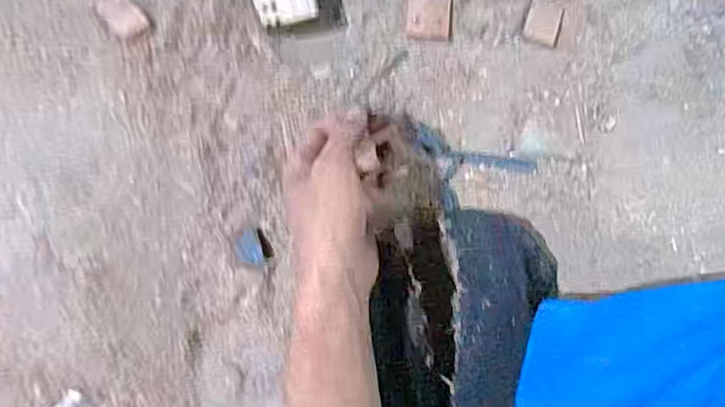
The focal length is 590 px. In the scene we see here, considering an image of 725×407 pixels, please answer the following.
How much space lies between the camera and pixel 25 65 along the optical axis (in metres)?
0.528

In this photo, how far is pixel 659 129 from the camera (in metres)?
0.504

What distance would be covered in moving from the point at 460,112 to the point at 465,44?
0.059 meters

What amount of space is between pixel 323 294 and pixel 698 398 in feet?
0.849

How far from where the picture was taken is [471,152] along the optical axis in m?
0.507

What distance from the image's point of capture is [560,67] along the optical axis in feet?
1.656

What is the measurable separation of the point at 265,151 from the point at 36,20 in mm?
204

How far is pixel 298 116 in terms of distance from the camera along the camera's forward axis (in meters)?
0.512

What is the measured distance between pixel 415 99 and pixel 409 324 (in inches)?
7.67

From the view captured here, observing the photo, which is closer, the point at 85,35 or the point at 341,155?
the point at 341,155

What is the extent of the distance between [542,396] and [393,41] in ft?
1.031

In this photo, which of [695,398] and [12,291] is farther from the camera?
[12,291]

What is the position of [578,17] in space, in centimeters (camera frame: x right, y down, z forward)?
(19.4, -16.6, 50.5)

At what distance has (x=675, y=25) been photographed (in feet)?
1.670

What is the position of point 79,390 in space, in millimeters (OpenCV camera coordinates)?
(-218, 150, 509)

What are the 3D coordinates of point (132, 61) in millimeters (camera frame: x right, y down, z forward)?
(-178, -114, 519)

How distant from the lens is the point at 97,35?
1.709ft

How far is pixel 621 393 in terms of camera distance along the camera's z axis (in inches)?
15.16

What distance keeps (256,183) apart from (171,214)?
0.070 m

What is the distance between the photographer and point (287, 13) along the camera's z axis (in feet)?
1.590
